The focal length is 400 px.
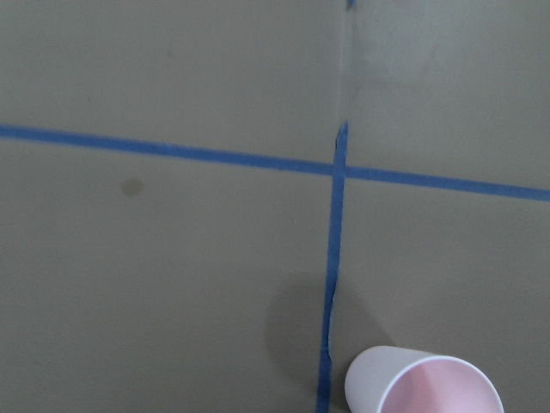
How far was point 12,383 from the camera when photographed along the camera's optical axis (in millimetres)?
264

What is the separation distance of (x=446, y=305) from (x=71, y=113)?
32.1 centimetres

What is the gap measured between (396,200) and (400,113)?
0.242 feet

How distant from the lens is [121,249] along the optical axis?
11.26 inches

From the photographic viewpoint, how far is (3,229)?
27.6cm

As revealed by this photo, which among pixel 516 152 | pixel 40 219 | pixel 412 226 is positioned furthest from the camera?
pixel 516 152

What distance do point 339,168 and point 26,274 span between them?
0.240m

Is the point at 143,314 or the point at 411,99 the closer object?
the point at 143,314

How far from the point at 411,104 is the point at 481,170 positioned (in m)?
0.082

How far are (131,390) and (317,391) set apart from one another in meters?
0.131

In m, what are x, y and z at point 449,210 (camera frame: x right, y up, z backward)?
(0.143, -0.001, -0.327)

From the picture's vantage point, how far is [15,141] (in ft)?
0.936

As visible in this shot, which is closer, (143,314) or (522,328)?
(143,314)

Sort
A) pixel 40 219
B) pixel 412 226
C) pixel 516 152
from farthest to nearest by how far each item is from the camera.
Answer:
pixel 516 152
pixel 412 226
pixel 40 219

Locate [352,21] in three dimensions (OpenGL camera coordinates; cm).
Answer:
(6.6, 15.8, -33.8)

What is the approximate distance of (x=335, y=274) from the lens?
1.005 ft

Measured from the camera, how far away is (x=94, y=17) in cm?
30.6

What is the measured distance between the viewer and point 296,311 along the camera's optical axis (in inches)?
11.74

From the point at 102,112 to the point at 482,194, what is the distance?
30.9cm

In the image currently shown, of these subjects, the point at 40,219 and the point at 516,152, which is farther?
the point at 516,152

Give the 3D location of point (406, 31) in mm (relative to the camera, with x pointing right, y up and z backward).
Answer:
(113, 153, -345)

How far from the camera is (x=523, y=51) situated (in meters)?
0.360

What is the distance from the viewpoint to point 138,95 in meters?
0.303
